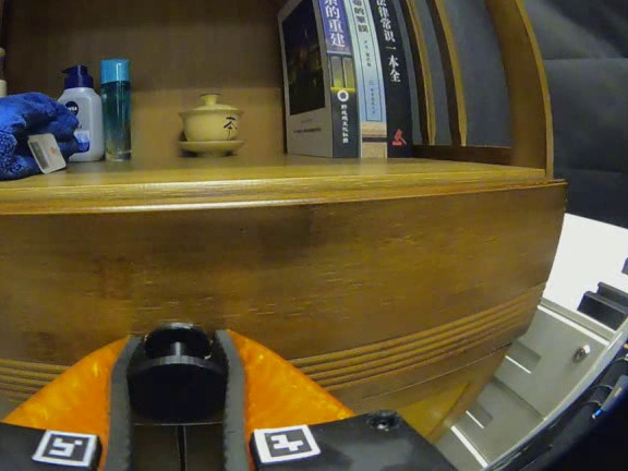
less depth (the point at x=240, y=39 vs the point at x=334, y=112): point at x=334, y=112
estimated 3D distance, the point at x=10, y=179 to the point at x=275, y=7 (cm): 51
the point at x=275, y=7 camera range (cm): 46
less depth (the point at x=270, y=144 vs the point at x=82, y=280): point at x=82, y=280
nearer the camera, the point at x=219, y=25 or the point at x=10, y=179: point at x=10, y=179
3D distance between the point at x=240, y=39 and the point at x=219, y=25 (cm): 4
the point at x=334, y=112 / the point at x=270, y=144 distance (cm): 19
